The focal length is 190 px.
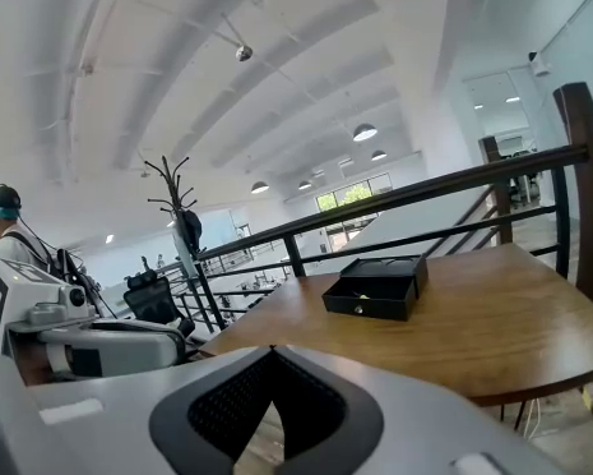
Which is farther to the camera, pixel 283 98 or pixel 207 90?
pixel 283 98

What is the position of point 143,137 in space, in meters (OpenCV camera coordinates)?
(-3.026, -2.115, 3.003)

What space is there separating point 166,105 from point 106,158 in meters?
1.830

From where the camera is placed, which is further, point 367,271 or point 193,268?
point 193,268

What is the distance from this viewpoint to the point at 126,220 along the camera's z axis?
3527mm

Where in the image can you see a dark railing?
[446,193]

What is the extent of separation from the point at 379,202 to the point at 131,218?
5052mm

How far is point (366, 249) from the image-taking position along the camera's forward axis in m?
0.966

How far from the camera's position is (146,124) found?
2.686m

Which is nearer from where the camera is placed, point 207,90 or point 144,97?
point 144,97

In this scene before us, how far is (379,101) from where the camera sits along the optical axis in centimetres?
409.5

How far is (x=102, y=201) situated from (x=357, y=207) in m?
5.210

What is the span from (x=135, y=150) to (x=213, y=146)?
1.888 metres

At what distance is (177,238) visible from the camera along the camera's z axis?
1.097 metres

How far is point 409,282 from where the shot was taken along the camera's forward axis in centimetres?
46.8

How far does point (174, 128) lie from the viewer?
3.279 meters

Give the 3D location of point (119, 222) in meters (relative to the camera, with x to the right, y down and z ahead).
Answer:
(-4.064, -0.424, 3.409)

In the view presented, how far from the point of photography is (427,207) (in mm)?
2009
